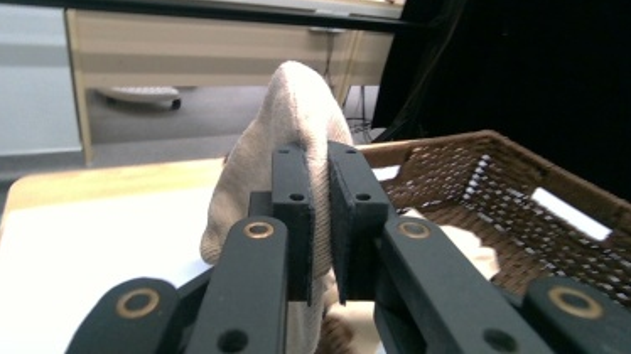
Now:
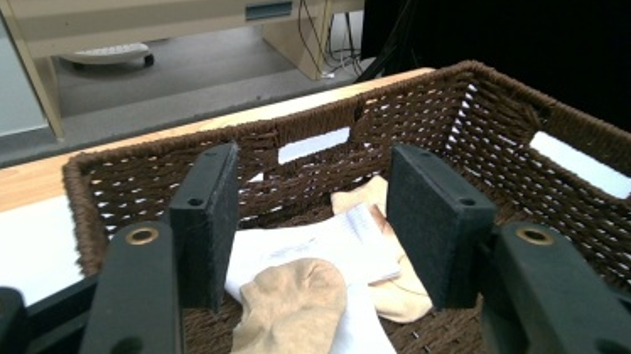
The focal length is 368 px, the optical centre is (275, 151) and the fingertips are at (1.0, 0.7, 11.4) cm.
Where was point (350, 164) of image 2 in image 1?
[396, 195]
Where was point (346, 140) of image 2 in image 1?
[395, 176]
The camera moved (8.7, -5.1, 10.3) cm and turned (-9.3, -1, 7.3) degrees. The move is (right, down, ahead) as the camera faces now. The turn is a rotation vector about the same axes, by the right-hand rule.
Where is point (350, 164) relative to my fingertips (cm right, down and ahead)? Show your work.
In image 1: (396, 195)
Lens distortion: small
Corrected for the turn = (396, 195) rotated by (9.3, 1, -7.3) degrees = (404, 119)
Parallax in x = 404 − 350 = 54 px
Pixels from centre = 404 − 275 = 129 px
Depth = (focal length × move right − pixels from centre × move ahead) ÷ parallax = (368 × 8.7 − 129 × 10.3) ÷ 54 = (3201.6 − 1328.7) ÷ 54 = 1872.9 ÷ 54 = 34.7 cm
Right of the camera = (x − centre x) × depth ÷ focal length = (350 − 275) × 34.7 ÷ 368 = 7.1 cm
Down from the camera = (y − centre y) × depth ÷ focal length = (164 − 151) × 34.7 ÷ 368 = 1.2 cm
Offset = (right, down, depth) − fingertips = (7.1, 1.2, 34.7) − (1.0, 0.7, 11.4) = (6.1, 0.5, 23.3) cm
Is that point where the fingertips would close? no
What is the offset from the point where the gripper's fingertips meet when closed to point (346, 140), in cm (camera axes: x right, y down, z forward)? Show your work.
In image 1: (395, 176)
Lens distortion: small
Corrected for the turn = (395, 176) rotated by (9.3, 1, -7.3) degrees = (401, 100)
Parallax in x = 401 − 346 = 55 px
Pixels from centre = 401 − 275 = 126 px
Depth = (focal length × move right − pixels from centre × move ahead) ÷ parallax = (368 × 8.7 − 126 × 10.3) ÷ 55 = (3201.6 − 1297.8) ÷ 55 = 1903.8 ÷ 55 = 34.6 cm
Right of the camera = (x − centre x) × depth ÷ focal length = (346 − 275) × 34.6 ÷ 368 = 6.7 cm
Down from the camera = (y − centre y) × depth ÷ focal length = (140 − 151) × 34.6 ÷ 368 = -1.0 cm
Offset = (right, down, depth) − fingertips = (6.7, -1.0, 34.6) − (1.0, 0.7, 11.4) = (5.7, -1.7, 23.2) cm
Is that point where the fingertips would close? no
